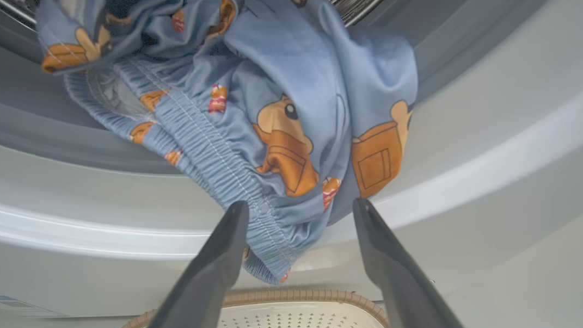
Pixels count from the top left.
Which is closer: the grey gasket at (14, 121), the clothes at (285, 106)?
The clothes, I think.
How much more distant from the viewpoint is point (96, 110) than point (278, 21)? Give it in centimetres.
2.2 cm, approximately.
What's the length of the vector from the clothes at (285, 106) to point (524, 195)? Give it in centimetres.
Estimated: 15.1 cm.
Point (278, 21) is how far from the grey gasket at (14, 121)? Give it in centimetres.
Straight line: 14.4 cm.
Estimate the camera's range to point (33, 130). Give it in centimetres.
I'd estimate 13.6 cm.
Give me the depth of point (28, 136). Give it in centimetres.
The depth is 13.7 cm.
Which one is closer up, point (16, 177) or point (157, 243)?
It looks like point (16, 177) is nearer.
